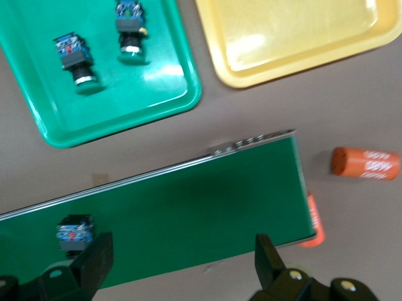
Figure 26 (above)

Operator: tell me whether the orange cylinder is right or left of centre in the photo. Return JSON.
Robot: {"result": "right"}
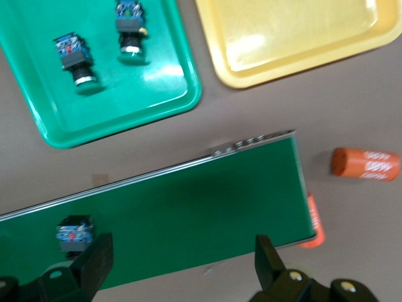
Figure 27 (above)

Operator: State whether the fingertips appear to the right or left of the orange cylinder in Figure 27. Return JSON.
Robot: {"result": "left"}
